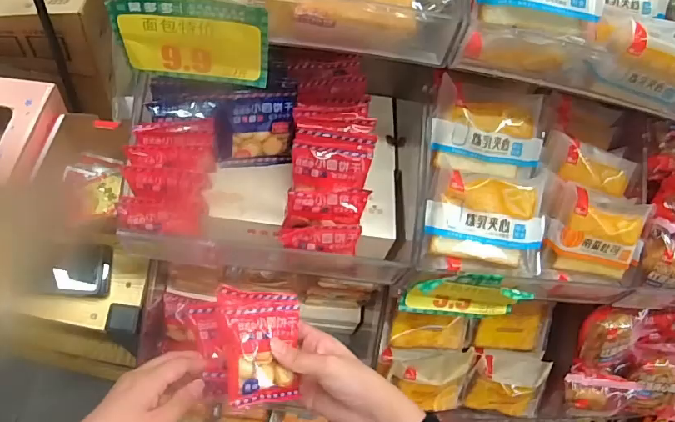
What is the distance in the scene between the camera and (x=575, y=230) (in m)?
0.53

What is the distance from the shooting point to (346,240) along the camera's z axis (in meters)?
0.49

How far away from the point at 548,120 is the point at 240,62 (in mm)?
355

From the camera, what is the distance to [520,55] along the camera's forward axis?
0.43 m

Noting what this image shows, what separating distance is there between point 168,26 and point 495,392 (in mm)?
626

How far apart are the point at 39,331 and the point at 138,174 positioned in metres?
0.62

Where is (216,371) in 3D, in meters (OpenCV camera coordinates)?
(-0.101, 0.141, 0.427)

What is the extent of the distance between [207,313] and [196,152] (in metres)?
0.15

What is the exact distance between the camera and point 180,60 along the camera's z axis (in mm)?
444

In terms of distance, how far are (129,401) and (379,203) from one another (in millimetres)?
336

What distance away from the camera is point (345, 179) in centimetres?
52.1

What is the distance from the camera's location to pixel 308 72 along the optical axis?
0.55 meters

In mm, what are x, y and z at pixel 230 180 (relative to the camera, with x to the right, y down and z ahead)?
(-114, -33, 544)

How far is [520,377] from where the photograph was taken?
0.69m

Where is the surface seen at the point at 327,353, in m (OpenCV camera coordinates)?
(-0.006, 0.127, 0.452)

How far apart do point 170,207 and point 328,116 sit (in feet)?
0.62

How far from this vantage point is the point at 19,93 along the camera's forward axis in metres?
0.56

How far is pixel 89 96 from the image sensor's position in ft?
2.26
